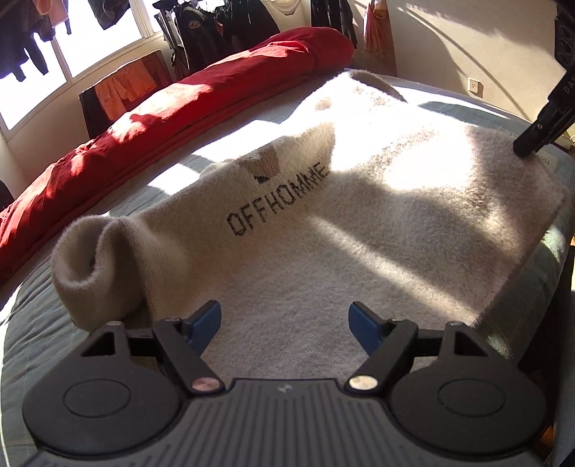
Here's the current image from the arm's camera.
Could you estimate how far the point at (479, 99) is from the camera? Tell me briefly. The estimated depth of the point at (479, 99) from the camera is 116.7 centimeters.
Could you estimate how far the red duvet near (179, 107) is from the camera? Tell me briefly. The estimated depth of the red duvet near (179, 107) from the camera is 68.4 centimeters.
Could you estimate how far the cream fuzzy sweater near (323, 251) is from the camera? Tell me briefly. The estimated depth of the cream fuzzy sweater near (323, 251) from the camera is 31.5 centimeters.
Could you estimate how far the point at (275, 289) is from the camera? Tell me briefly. The estimated depth of the point at (275, 289) from the camera is 29.5 centimeters.
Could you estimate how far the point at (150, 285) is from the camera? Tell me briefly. The estimated depth of the point at (150, 285) from the camera is 26.7 centimeters.
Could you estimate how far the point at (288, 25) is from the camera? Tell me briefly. The estimated depth of the point at (288, 25) from the camera is 194.3 centimeters.
